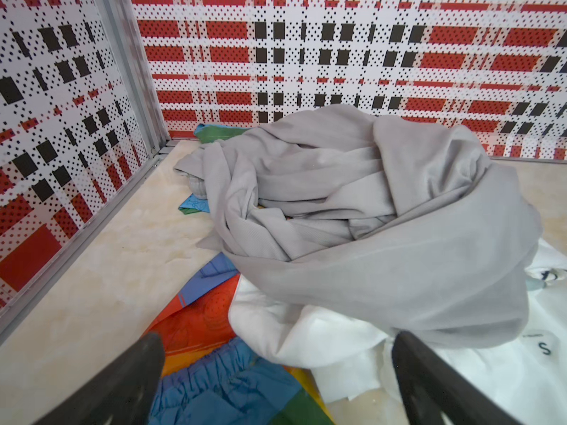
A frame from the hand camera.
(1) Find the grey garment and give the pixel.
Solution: [355, 206]
